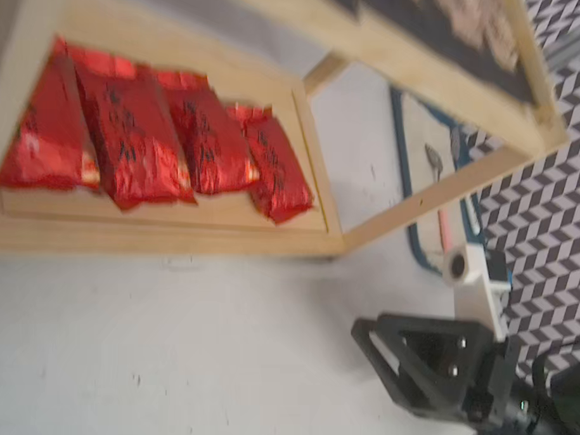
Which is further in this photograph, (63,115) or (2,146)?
(63,115)

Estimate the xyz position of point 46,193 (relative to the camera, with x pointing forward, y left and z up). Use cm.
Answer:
(26.1, 14.0, 1.0)

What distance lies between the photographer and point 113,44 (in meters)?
0.331

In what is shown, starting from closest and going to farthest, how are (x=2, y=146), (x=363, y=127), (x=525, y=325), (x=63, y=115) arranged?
(x=2, y=146), (x=63, y=115), (x=363, y=127), (x=525, y=325)

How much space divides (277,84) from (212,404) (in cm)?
29.3

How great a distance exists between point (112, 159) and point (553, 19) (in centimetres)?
71.7

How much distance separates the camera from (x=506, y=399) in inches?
10.74

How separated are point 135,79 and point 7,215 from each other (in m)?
0.120

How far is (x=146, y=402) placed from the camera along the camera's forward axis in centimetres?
26.8

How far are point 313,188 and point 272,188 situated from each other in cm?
8.4

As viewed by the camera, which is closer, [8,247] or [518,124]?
[8,247]

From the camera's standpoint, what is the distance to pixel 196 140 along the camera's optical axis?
32.0 cm

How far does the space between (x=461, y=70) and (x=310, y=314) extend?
0.810 ft

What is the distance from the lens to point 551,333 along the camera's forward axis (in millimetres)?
714

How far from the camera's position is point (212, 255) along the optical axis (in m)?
0.348

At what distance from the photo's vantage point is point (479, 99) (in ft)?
0.751

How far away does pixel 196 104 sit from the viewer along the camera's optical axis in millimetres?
339

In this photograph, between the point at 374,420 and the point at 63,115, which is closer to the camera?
the point at 63,115

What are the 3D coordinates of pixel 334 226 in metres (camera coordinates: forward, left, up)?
(0.431, -0.048, -0.012)

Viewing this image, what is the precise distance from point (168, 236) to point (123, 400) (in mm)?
104

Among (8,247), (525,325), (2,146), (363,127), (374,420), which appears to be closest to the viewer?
(2,146)

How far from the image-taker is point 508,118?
25.5 centimetres

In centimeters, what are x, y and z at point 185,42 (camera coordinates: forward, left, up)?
(38.0, 8.3, 13.0)
